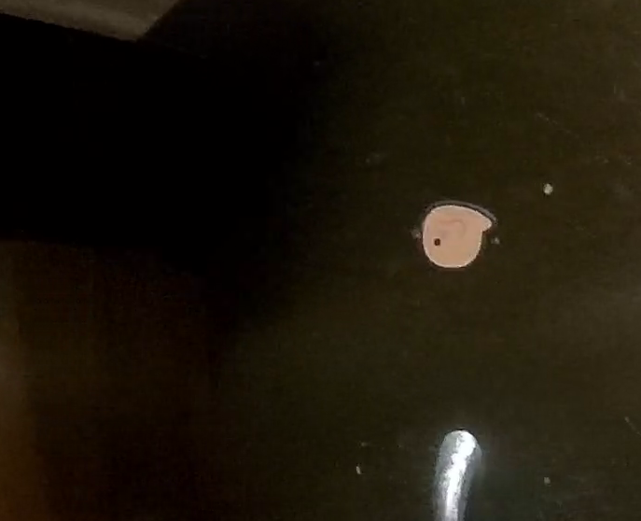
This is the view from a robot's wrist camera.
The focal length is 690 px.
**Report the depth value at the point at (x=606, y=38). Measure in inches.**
Its depth is about 5.4 inches.

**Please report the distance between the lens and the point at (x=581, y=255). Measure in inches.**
5.5 inches or so.

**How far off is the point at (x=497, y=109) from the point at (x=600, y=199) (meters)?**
About 0.034 meters apart.

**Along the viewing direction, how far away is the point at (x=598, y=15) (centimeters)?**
Around 13.9 centimeters.

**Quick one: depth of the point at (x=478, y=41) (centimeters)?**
It's 16.0 centimeters away.

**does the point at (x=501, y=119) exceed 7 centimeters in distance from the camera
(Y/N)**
Y

